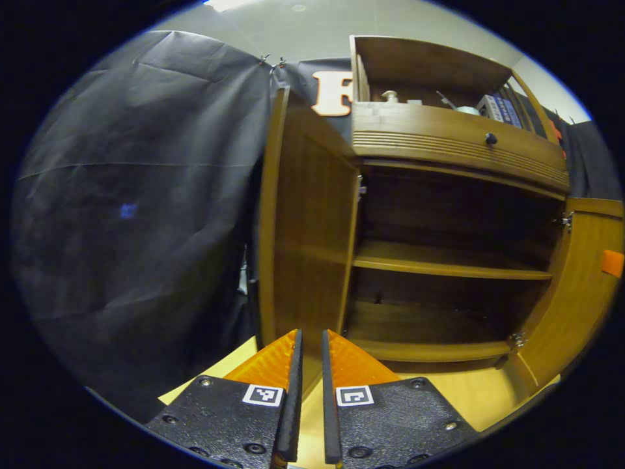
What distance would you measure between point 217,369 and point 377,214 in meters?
0.743

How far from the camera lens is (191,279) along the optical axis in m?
0.532

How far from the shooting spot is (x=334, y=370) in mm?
85

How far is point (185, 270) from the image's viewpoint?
507 mm

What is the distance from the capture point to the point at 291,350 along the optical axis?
10.8 centimetres

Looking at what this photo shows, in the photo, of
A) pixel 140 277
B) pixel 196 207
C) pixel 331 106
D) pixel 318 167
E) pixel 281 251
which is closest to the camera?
pixel 281 251

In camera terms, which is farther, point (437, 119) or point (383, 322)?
point (383, 322)

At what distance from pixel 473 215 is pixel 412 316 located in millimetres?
447

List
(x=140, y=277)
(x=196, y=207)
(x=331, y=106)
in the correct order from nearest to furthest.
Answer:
1. (x=140, y=277)
2. (x=196, y=207)
3. (x=331, y=106)

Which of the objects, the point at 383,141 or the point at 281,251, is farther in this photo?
the point at 383,141

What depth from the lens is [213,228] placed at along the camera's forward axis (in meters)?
0.562

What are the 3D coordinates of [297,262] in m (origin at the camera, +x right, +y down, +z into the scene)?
(-0.015, 0.031, 0.196)

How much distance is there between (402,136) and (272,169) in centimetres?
30.5

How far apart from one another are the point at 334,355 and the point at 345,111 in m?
0.905

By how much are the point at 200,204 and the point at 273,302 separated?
0.480 meters

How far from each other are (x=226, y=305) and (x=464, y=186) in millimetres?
997

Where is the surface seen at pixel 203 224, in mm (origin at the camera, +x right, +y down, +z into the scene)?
(-308, -33, 533)

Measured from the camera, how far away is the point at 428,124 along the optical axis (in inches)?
11.70

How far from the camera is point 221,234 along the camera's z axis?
0.588 m

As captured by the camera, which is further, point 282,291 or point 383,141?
point 383,141

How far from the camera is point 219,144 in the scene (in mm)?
540

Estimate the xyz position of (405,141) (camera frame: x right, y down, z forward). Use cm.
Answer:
(17.0, -19.6, 32.2)

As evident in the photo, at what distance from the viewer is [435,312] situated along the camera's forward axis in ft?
2.042
